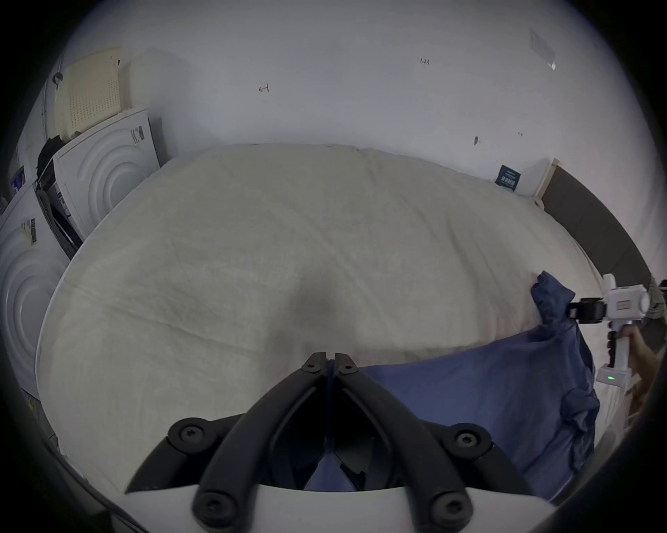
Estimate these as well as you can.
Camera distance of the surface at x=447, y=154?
approximately 73.4 centimetres
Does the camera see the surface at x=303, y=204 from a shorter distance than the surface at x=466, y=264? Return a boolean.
false
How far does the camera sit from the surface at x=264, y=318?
approximately 20.9 centimetres
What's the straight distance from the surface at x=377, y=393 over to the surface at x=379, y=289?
approximately 18.7 centimetres
